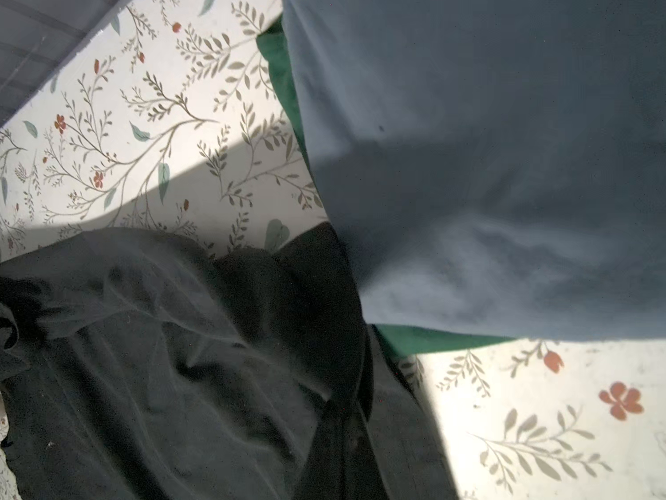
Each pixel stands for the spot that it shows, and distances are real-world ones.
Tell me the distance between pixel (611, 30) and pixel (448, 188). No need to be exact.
7 centimeters
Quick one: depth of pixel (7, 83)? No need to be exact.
34 centimeters
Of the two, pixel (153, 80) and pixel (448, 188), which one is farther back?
Pixel (153, 80)
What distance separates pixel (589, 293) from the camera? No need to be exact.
11 centimeters
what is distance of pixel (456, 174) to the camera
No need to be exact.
12 centimeters
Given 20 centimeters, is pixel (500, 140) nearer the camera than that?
Yes
